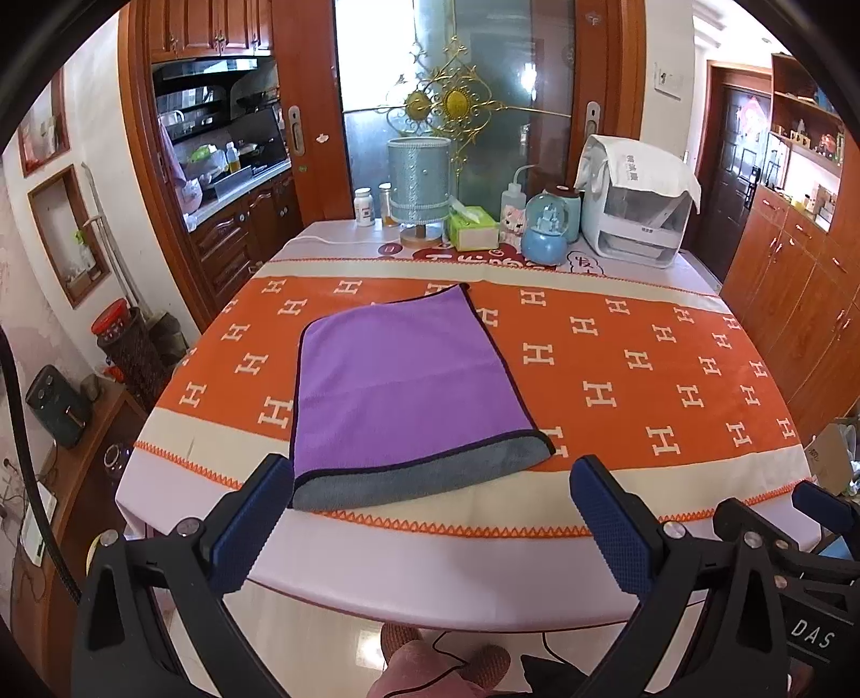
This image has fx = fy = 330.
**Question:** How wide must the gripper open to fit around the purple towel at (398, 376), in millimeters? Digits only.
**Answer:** 294

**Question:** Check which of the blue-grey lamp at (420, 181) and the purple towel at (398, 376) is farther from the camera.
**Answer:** blue-grey lamp

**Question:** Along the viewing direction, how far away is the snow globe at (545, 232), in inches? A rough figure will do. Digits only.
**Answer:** 24

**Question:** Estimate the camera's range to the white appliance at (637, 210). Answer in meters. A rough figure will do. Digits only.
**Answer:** 0.59

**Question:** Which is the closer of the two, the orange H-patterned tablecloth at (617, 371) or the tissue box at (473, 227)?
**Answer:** orange H-patterned tablecloth

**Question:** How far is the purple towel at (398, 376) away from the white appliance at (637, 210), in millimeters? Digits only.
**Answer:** 661

